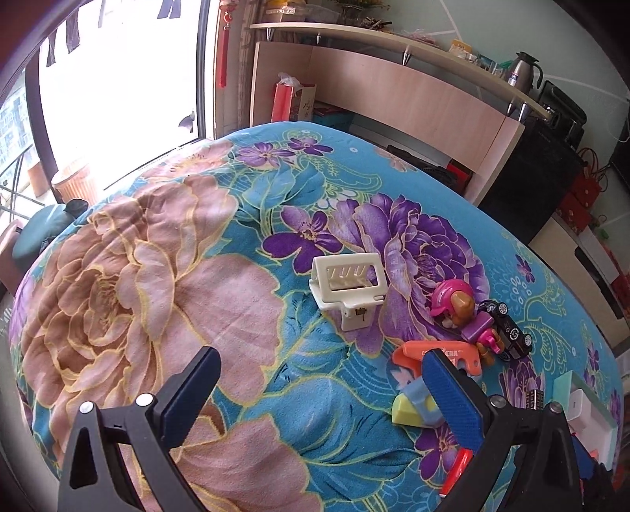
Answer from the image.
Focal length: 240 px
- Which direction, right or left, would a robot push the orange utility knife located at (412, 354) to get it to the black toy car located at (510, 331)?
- Right
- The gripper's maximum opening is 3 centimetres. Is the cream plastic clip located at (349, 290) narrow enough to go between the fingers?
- No
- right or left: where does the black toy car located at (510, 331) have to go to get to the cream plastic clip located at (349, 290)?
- Left
